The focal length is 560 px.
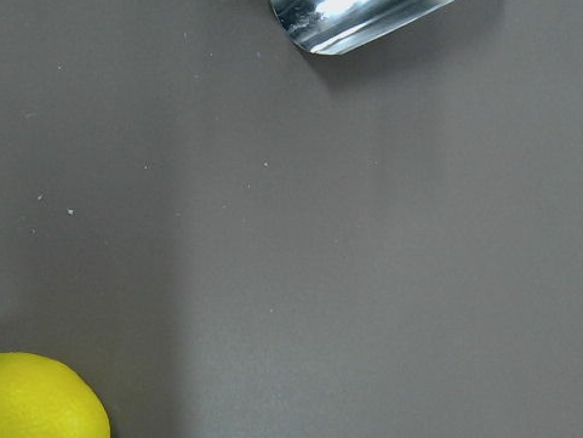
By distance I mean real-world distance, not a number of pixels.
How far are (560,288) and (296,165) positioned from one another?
0.175 metres

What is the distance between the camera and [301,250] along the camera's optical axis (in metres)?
0.333

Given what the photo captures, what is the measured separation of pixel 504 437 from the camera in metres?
0.345

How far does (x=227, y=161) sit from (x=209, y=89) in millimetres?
43

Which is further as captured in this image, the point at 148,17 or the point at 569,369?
the point at 569,369

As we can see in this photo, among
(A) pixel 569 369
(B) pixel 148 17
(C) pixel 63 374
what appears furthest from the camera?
(A) pixel 569 369

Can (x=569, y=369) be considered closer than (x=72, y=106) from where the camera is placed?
No

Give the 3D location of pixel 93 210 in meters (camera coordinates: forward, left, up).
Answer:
(0.327, 0.116, 0.005)

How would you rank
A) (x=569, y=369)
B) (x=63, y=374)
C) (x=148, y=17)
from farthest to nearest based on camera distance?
1. (x=569, y=369)
2. (x=148, y=17)
3. (x=63, y=374)

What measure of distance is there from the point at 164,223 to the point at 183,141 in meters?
0.050

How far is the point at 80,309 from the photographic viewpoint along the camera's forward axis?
330 mm

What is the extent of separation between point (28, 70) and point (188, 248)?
0.451 ft

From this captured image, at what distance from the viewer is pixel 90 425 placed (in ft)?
0.947

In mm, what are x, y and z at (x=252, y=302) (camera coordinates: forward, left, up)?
(334, 23, -50)

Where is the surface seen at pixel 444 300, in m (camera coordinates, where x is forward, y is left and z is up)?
(0.339, -0.092, -0.049)

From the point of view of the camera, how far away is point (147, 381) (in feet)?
1.095

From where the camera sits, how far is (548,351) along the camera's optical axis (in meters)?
0.343

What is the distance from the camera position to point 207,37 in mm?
324

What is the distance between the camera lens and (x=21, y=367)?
0.952 ft

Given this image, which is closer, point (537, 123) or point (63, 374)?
point (63, 374)

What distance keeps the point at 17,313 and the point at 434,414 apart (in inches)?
10.21

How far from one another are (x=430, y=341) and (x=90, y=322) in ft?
0.673

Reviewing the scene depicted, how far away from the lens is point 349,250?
334 millimetres
